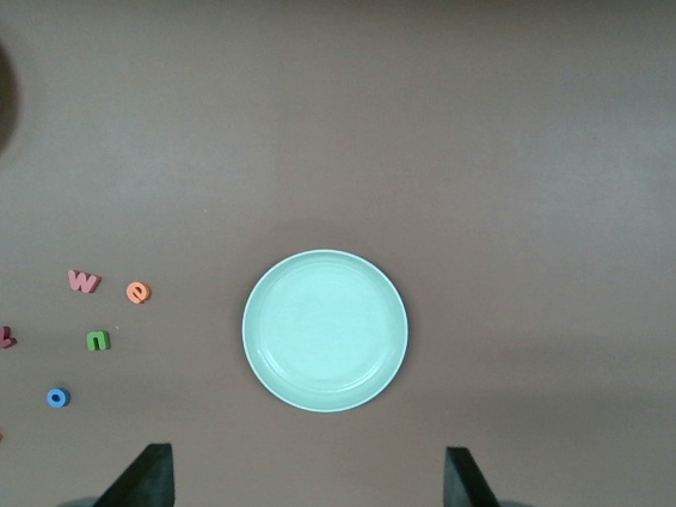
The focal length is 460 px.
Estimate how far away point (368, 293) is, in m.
0.56
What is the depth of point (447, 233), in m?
0.56
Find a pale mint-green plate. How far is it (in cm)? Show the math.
Position in the image: (325, 316)
Edges: (243, 331), (407, 331)
Span in pixels = 407 - 243 = 164 px
Actual span ≈ 19.8 cm
Distance from the camera = focal length · actual span / span in pixels = 460 · 19.8 / 164 = 55.5 cm
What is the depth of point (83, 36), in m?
0.55
